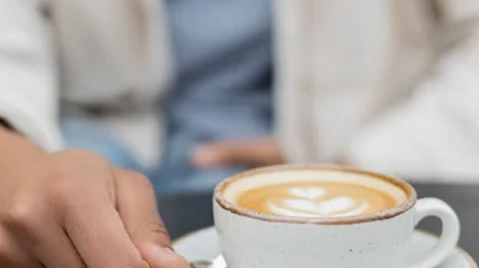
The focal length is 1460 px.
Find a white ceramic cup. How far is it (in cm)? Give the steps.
Location: (326, 243)
Opposite edges: (222, 246), (456, 243)
Apparent size = sqrt((456 - 222)**2 + (246 - 243)**2) = 234 px
Actual size ~ 11.5 cm
Depth = focal length * actual size / apparent size = 1460 * 11.5 / 234 = 71.8 cm
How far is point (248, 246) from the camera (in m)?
0.716
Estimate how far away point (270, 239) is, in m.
0.705
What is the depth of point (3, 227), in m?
0.792
